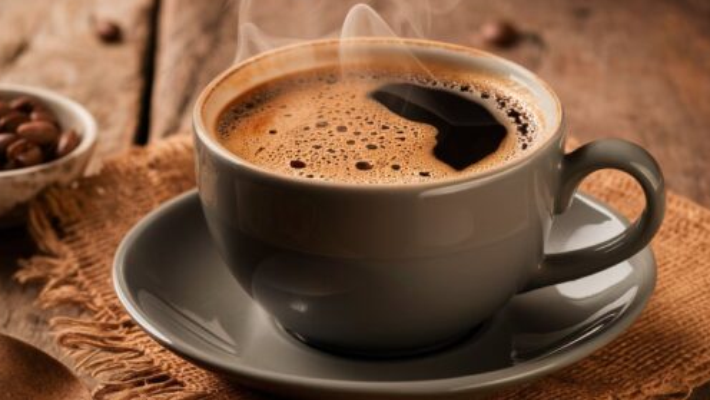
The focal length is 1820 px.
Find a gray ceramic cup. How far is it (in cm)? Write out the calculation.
Position in the image: (404, 228)
Edge pixels: (206, 220), (662, 211)
Size in the image = √((662 - 206)² + (220 - 211)²) = 456 px
Actual size ≈ 12.1 cm
Depth = focal length · actual size / size in the image = 1820 · 12.1 / 456 = 48.3 cm
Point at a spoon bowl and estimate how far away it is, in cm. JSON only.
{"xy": [20, 392], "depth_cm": 49.7}
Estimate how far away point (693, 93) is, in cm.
70.8
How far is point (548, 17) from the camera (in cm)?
79.8
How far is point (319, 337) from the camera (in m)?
0.50
